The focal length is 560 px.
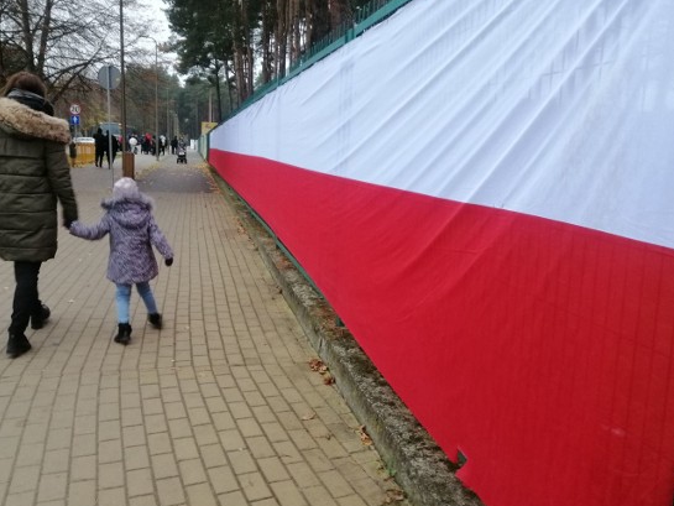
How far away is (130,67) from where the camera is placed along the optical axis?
22.3 m

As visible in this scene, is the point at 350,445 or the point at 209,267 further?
the point at 209,267

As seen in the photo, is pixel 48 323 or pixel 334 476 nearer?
pixel 334 476

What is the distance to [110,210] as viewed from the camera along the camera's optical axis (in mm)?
4399

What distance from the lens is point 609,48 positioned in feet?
5.23

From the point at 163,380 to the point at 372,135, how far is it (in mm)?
2143

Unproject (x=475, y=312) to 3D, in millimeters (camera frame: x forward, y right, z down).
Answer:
(2223, 550, 236)

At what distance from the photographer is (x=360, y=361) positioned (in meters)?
3.64

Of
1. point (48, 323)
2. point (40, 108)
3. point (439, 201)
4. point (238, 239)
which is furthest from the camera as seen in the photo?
point (238, 239)

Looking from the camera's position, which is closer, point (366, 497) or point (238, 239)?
point (366, 497)

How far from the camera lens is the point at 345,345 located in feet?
12.9

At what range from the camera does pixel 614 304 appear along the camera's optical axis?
5.16 feet

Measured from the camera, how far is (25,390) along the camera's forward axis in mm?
3651

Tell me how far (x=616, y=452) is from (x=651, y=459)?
0.10m

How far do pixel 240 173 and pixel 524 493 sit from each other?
11.9 m

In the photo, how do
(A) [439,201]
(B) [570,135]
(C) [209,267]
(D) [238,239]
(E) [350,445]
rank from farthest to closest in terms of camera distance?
(D) [238,239] > (C) [209,267] > (E) [350,445] > (A) [439,201] > (B) [570,135]

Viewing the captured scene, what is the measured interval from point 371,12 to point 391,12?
19.7 inches

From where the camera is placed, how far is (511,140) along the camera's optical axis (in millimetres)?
2024

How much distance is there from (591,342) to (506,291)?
43 centimetres

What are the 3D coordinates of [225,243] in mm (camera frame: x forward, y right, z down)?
(9309, -1820, -163)

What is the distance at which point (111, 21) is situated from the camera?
18927mm

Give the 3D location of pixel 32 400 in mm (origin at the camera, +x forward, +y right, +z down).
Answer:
(3522, -1857, 899)

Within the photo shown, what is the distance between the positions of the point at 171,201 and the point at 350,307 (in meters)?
12.7
